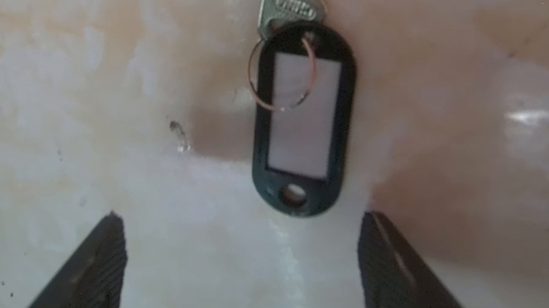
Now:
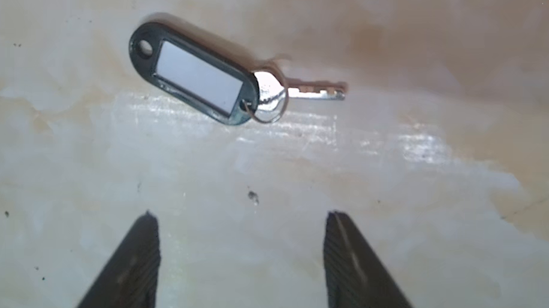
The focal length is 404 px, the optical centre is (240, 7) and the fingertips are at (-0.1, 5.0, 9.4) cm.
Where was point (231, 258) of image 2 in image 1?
[178, 221]
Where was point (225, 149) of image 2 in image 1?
[126, 73]
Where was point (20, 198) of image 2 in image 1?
out of view
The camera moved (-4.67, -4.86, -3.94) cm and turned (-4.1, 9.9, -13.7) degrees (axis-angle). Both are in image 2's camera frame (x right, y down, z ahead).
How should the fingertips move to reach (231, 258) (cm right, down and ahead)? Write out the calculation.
In image 1: (178, 221)
Lens distortion: small
With the camera's turn undone = (178, 221) rotated by (4.1, -9.9, 13.7) degrees = (60, 166)
Disparity in x = 60 - 231 = -171 px
Pixels from centre = 60 - 240 = -180 px
Depth = (focal length × move right - pixels from centre × move ahead) / disparity = (404 × (-4.67) - (-180) × (-3.94)) / (-171) = (-1886.68 - 709.2) / (-171) = -2595.88 / (-171) = 15.2 cm
Right of the camera ≈ -0.4 cm
Down from the camera ≈ 8.9 cm
From the fingertips = (right, down, depth) - fingertips = (-0.4, 8.9, 15.2) - (-0.1, 5.0, 9.4) = (-0.3, 3.9, 5.8) cm
Between the fingers? no
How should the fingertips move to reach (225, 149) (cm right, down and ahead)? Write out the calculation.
In image 1: (126, 73)
Lens distortion: small
With the camera's turn undone = (126, 73) rotated by (4.1, -9.9, 13.7) degrees = (38, 8)
Disparity in x = 38 - 225 = -187 px
Pixels from centre = 38 - 240 = -202 px
Depth = (focal length × move right - pixels from centre × move ahead) / disparity = (404 × (-4.67) - (-202) × (-3.94)) / (-187) = (-1886.68 - 795.88) / (-187) = -2682.56 / (-187) = 14.3 cm
Right of the camera ≈ -0.6 cm
Down from the camera ≈ 4.8 cm
From the fingertips = (right, down, depth) - fingertips = (-0.6, 4.8, 14.3) - (-0.1, 5.0, 9.4) = (-0.5, -0.2, 4.9) cm
Between the fingers? no
